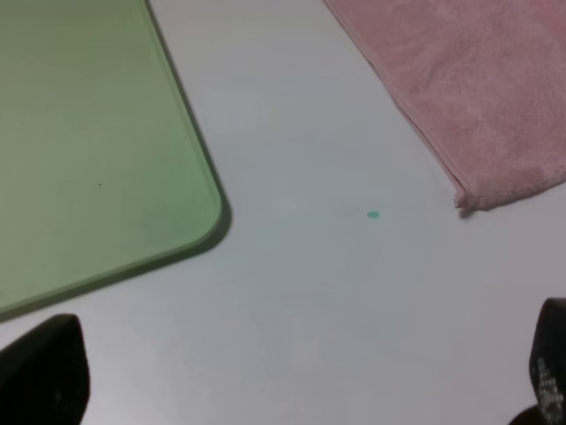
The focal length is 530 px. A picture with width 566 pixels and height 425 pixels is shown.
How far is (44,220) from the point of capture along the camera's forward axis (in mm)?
384

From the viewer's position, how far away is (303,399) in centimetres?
31.6

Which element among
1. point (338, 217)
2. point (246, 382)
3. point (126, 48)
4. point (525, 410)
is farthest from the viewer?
point (126, 48)

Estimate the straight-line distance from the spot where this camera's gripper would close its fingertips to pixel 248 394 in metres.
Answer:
0.210

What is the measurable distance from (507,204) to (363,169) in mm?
104

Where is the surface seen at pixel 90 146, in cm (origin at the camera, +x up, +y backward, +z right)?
(5.4, -41.7, -15.2)

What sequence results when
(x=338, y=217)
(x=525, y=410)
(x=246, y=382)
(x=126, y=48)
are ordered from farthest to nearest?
(x=126, y=48) > (x=338, y=217) > (x=246, y=382) > (x=525, y=410)

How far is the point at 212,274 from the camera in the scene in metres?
0.359

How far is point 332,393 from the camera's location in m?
0.317

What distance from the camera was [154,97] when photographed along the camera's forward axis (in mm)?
442

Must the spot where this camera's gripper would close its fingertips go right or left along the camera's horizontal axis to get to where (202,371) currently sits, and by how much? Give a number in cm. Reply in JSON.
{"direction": "left", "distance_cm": 5.5}

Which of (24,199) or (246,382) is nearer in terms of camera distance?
(246,382)

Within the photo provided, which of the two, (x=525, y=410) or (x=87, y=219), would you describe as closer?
(x=525, y=410)

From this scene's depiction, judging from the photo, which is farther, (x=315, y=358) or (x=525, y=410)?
(x=315, y=358)

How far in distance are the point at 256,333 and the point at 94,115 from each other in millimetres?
227

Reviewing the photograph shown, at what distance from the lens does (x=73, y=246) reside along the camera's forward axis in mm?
373

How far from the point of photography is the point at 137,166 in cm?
40.6

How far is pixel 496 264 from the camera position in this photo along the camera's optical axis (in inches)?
14.16

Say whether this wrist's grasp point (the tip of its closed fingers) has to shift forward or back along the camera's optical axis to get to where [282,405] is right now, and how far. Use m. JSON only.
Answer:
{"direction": "forward", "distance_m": 0.190}

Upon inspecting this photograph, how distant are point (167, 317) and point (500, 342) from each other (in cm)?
27.0

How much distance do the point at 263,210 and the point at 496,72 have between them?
233mm

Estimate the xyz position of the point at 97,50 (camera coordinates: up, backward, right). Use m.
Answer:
(0.145, -0.473, -0.166)

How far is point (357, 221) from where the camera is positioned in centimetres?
37.7

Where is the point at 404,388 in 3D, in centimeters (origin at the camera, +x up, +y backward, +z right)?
(-10.1, -31.8, 6.9)

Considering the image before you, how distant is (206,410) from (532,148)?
302 millimetres

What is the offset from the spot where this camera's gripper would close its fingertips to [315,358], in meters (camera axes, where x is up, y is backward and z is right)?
(-0.056, -0.204, 0.013)

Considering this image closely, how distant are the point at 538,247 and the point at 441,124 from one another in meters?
0.120
